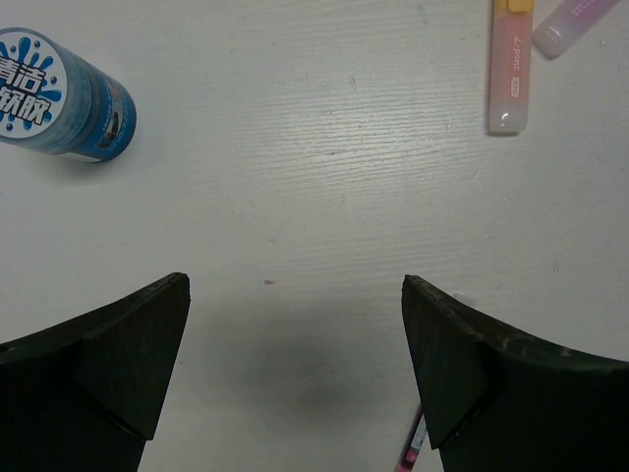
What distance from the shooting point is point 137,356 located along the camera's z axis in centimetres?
10.6

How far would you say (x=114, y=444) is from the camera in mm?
94

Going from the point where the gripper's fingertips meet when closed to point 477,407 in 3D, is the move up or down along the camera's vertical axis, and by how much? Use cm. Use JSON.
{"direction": "down", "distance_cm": 1.9}

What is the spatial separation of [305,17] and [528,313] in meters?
0.256

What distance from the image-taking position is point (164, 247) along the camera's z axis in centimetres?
28.0

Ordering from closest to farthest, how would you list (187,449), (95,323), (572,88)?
1. (95,323)
2. (572,88)
3. (187,449)

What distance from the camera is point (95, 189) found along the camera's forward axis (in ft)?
0.924

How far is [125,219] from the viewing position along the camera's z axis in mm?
281

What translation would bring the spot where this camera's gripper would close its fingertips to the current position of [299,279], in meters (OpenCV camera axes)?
(0.000, 0.012, 0.125)

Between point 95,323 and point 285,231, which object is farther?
point 285,231

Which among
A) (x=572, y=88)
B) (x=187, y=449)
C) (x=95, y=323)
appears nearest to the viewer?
(x=95, y=323)

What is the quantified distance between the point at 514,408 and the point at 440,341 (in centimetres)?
3.7

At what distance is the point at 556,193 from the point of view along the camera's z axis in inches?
10.23

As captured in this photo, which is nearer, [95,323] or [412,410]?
[95,323]

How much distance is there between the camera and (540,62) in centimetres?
25.6

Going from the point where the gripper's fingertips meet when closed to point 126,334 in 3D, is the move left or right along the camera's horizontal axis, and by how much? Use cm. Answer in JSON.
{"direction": "left", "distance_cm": 4.2}

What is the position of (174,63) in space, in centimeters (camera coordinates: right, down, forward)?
(-9.5, -12.6, 27.3)

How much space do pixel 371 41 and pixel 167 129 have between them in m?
0.156

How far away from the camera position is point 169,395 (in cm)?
28.6

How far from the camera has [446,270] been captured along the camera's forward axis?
0.877 feet

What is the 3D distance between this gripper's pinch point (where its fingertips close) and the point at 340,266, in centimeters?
12.6

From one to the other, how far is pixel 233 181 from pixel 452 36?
180 mm

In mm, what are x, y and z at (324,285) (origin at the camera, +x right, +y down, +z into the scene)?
(13, 32, 274)

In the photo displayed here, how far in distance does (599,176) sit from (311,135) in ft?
0.646

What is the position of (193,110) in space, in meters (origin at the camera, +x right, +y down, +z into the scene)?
(-0.081, -0.092, 0.274)

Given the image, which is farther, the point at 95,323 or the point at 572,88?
the point at 572,88

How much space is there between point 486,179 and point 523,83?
64mm
